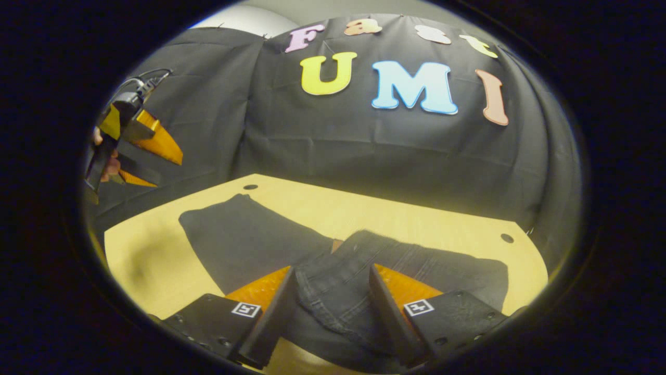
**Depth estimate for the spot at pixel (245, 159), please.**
It's roughly 107.2 cm from the lens.

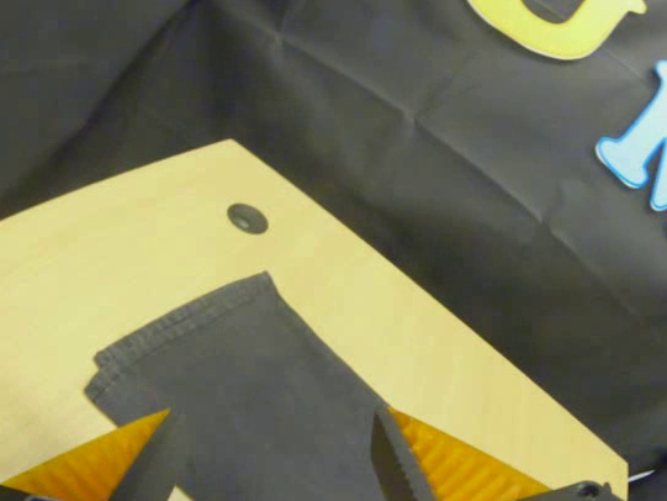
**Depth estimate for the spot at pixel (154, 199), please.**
It's roughly 44.4 cm from the lens.

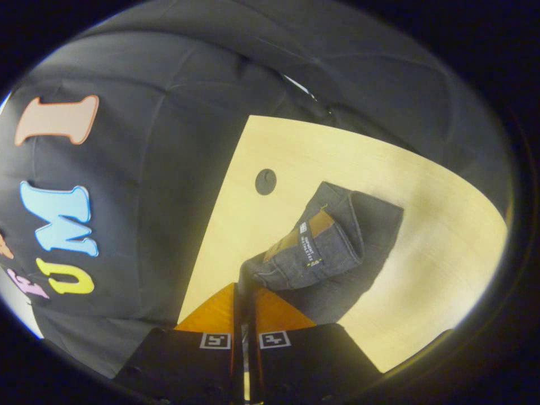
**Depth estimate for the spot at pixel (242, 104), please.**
It's roughly 51.3 cm from the lens.

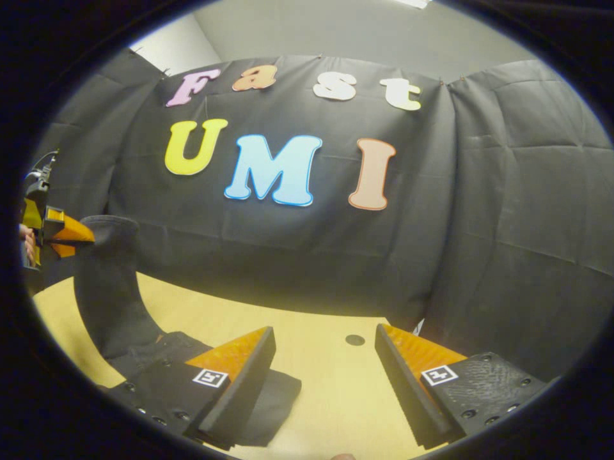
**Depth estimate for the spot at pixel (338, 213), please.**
It's roughly 72.8 cm from the lens.

